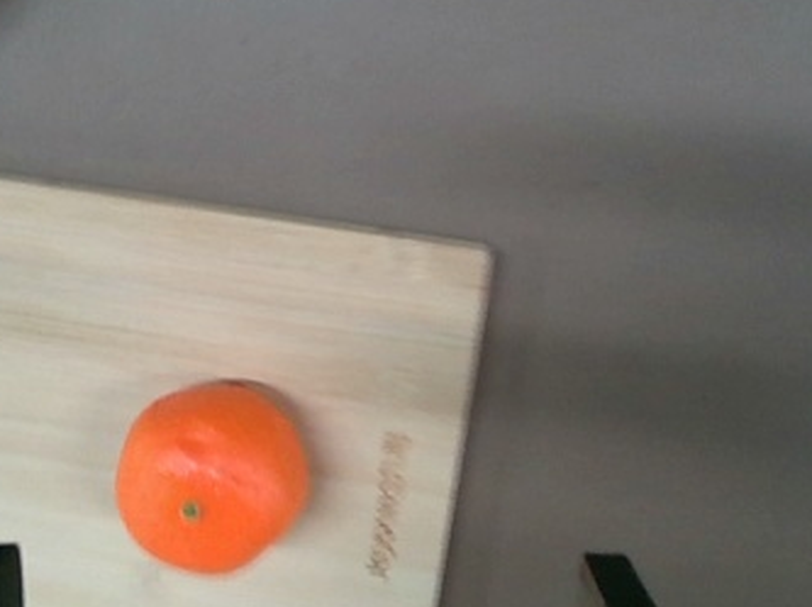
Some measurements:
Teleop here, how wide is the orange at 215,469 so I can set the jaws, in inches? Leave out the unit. 3.0
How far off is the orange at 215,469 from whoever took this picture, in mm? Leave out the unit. 358
